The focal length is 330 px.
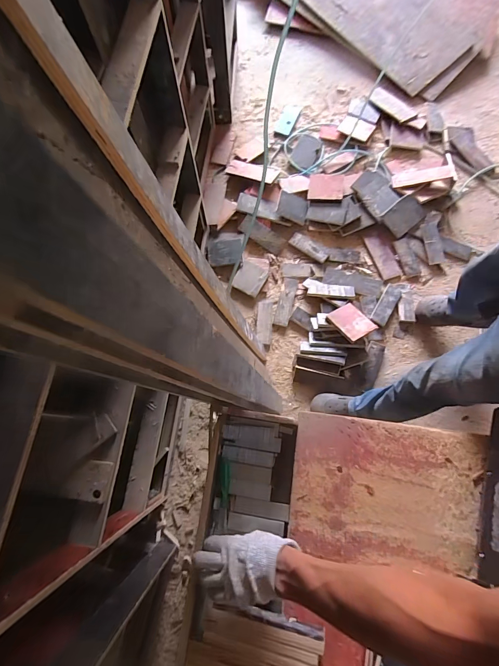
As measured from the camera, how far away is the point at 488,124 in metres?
1.739

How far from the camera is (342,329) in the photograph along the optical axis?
1.286 meters

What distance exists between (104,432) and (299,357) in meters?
0.789

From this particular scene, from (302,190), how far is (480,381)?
1.238m

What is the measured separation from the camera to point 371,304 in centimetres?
139.0

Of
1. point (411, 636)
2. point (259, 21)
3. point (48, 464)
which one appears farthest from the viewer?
point (259, 21)

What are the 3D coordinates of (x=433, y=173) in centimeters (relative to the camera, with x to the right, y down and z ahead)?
(87.9, -76.2, 155.8)

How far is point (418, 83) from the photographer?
1.817 metres

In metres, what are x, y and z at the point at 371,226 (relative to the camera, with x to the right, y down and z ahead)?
(0.565, -0.493, 1.502)

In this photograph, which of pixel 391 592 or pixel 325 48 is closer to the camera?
pixel 391 592

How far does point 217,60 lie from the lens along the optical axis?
1589 mm

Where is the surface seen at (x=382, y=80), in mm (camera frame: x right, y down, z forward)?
(688, -1307, 1686)

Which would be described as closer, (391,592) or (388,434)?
(391,592)

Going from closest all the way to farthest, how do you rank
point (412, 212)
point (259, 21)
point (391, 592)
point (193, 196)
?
point (391, 592)
point (193, 196)
point (412, 212)
point (259, 21)

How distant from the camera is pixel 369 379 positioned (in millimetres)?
1308

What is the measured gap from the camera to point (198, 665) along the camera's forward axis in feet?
1.700

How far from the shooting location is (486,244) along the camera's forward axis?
1492 mm

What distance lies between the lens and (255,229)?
148.4cm

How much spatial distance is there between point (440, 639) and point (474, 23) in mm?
2776

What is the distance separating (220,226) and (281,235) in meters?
0.285

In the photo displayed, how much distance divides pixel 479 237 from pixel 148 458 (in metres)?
1.681

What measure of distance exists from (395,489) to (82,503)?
611 millimetres

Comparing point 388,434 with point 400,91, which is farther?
point 400,91
